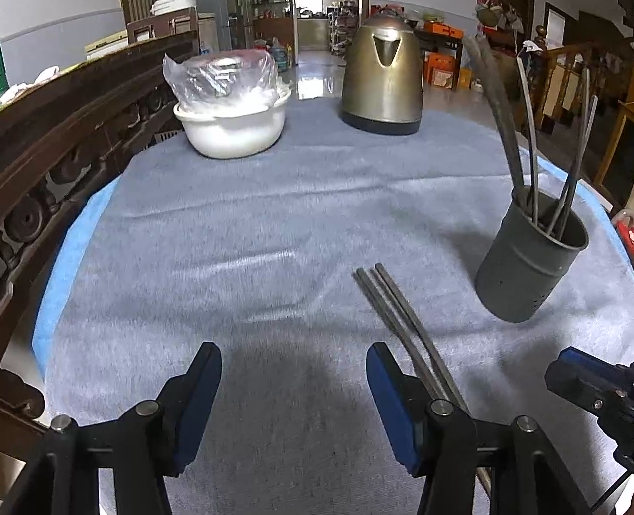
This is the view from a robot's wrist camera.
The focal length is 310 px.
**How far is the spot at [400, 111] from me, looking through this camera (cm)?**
In camera coordinates, the spot at [400, 111] has a depth of 46.3 centimetres.

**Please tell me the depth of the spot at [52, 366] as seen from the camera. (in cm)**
The estimated depth of the spot at [52, 366] from the camera is 18.4 centimetres.

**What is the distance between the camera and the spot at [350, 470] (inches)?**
The z-distance from the camera to the spot at [350, 470] is 6.4 inches.

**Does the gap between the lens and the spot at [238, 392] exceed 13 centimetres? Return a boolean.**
true

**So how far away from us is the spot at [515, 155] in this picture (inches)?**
The spot at [515, 155] lies at roughly 6.7 inches from the camera.

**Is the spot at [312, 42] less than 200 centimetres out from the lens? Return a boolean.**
false

